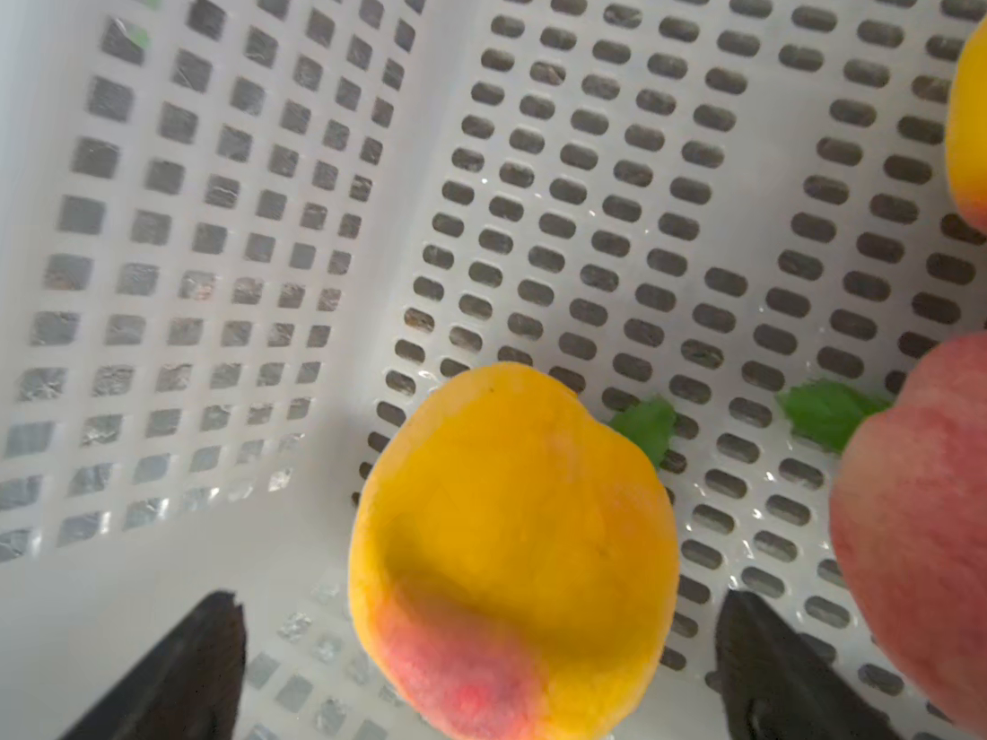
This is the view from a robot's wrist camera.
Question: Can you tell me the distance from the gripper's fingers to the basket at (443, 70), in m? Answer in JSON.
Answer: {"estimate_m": 0.143}

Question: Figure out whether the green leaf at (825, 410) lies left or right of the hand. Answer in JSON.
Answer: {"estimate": "right"}

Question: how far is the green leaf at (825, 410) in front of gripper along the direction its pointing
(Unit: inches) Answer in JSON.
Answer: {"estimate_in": 2.2}

